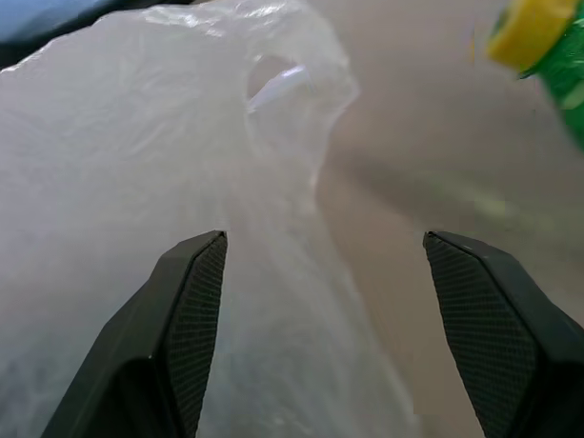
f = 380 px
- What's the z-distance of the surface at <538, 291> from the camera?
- ~6.7 centimeters.
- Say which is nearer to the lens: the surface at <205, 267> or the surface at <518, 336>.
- The surface at <518, 336>.
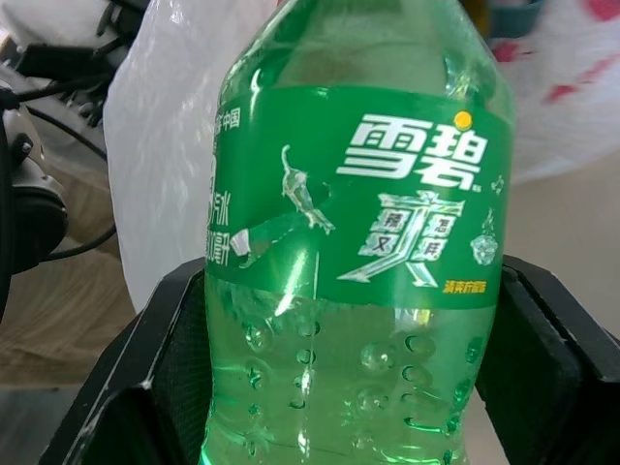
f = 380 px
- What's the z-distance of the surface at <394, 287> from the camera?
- ~6.4 centimeters.
